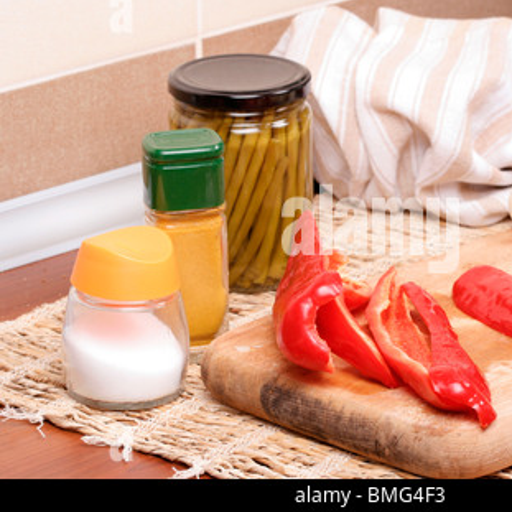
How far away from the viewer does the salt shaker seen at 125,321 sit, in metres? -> About 1.012m
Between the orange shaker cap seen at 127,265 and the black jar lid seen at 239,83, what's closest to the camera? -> The orange shaker cap
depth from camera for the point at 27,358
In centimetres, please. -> About 109.5cm
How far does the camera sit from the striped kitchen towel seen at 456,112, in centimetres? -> About 126.7cm
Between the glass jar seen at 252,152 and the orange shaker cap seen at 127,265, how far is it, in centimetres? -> About 17.9cm
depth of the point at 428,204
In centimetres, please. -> About 128.1cm
